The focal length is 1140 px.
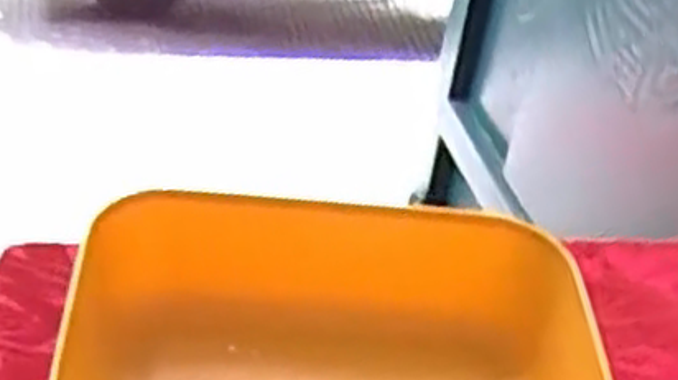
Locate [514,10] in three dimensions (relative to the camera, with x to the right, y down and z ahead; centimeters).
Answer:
(18.9, -19.4, 125.5)

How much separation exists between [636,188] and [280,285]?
68.1 centimetres

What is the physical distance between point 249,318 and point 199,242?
0.038 metres

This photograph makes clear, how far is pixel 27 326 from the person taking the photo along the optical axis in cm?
46.6

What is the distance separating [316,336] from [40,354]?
114 mm

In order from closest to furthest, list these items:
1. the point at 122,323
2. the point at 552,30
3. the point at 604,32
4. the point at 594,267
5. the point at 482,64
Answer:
the point at 122,323, the point at 594,267, the point at 604,32, the point at 552,30, the point at 482,64

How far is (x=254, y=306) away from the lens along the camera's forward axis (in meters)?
0.474

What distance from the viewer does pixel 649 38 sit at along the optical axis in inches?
39.63

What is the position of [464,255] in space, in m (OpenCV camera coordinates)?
(0.051, 0.027, 0.468)

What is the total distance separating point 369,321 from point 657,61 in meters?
0.593

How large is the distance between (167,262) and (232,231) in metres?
0.030

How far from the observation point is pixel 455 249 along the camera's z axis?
0.468 metres

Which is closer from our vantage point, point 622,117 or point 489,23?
point 622,117

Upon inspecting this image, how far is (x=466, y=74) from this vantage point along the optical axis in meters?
1.414

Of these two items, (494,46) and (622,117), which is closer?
(622,117)

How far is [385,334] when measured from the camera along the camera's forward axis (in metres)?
0.476

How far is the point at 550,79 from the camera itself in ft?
4.024

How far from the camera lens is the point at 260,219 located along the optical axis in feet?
1.529

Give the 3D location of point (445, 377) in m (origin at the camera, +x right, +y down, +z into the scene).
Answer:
(0.044, 0.078, 0.473)

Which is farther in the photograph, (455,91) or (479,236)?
(455,91)

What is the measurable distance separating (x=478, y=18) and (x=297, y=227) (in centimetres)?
93.5

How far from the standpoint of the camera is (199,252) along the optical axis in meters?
0.467

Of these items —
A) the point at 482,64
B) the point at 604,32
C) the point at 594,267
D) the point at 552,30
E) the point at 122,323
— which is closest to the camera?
the point at 122,323
